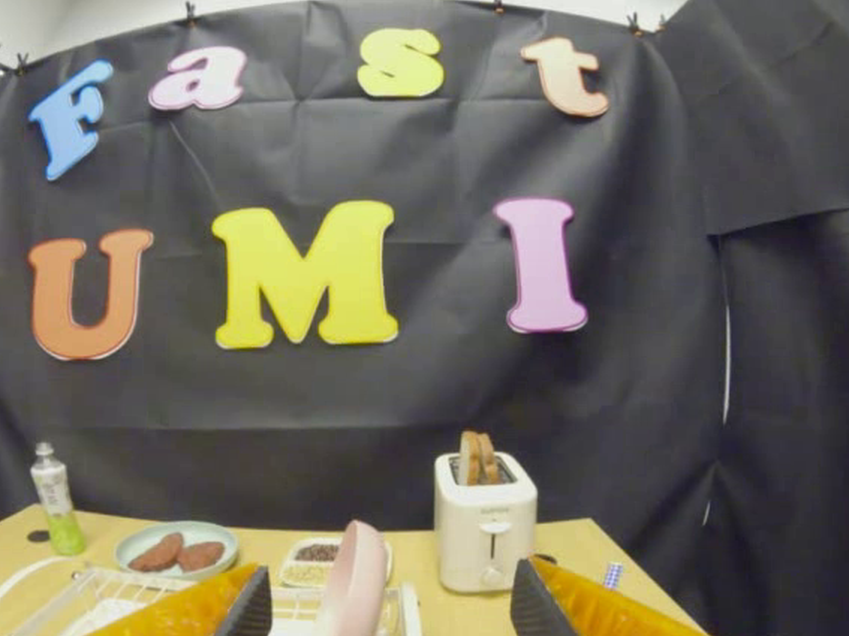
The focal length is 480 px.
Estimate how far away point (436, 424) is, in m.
0.891
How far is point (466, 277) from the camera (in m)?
0.876
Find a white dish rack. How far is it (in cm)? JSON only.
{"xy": [107, 591], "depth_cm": 49.5}
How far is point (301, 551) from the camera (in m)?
0.690
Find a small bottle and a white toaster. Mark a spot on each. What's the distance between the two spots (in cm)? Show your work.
Small bottle: pixel (47, 472), depth ≈ 59.0 cm
White toaster: pixel (485, 514), depth ≈ 55.3 cm
Offset across the image ≈ 65.0 cm
Depth offset = 59.0 - 55.3 = 3.7 cm
Total distance = sqrt(offset across the image^2 + depth offset^2) = sqrt(65.0^2 + 3.7^2) = 65.1 cm
